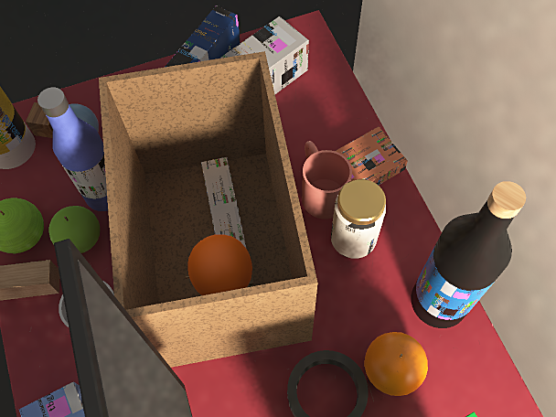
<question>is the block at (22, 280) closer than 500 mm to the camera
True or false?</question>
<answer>False</answer>
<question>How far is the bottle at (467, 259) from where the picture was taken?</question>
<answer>641 mm</answer>
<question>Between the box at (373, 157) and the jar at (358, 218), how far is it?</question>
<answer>175 mm</answer>
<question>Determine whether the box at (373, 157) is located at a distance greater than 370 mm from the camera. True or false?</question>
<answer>True</answer>
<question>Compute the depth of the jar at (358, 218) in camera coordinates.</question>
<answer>760 mm</answer>
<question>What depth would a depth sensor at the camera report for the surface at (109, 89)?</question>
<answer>748 mm</answer>
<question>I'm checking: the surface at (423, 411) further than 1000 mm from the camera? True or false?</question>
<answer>False</answer>
